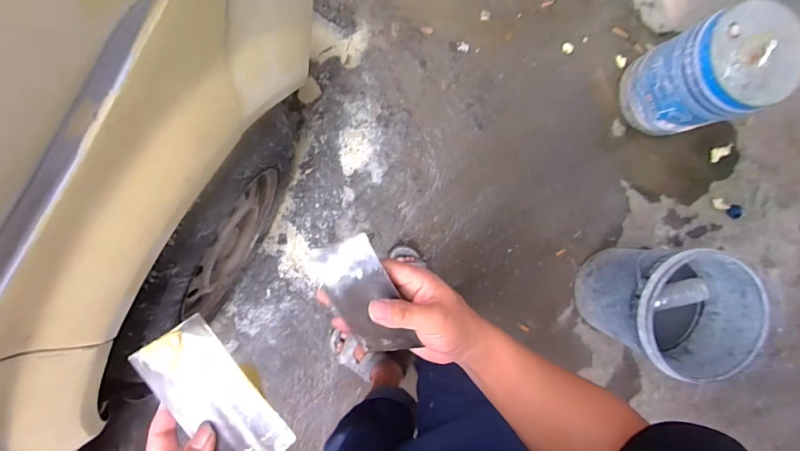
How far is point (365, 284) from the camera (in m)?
0.371
